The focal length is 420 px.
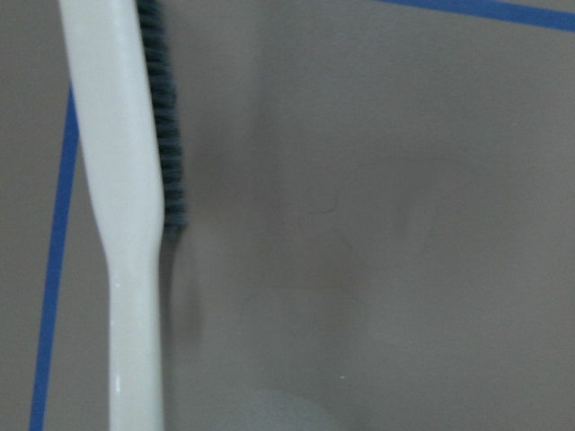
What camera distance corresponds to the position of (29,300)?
0.279 meters

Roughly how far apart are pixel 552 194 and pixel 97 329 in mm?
300

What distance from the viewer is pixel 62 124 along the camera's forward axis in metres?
0.266

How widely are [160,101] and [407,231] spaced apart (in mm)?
172

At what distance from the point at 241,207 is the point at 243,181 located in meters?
0.016

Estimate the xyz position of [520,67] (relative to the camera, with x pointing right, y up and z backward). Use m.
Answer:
(0.135, 0.085, -0.242)

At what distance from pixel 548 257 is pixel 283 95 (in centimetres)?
18.8

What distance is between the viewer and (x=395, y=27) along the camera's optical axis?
245 mm

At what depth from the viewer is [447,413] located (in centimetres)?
26.4

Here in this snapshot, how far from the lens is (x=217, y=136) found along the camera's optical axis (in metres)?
0.259

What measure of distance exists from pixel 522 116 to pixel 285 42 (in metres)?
0.147

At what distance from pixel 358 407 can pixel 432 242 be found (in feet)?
0.383

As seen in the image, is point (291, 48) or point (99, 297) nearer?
point (291, 48)

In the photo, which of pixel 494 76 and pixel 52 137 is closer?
pixel 494 76

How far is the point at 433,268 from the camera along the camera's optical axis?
0.257 meters

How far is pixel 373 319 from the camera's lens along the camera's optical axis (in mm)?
263

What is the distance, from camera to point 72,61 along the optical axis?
0.705ft

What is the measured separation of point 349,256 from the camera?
260 mm

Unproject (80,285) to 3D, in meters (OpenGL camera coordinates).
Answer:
(-0.138, -0.048, -0.275)

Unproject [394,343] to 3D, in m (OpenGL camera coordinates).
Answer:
(0.067, -0.082, -0.263)
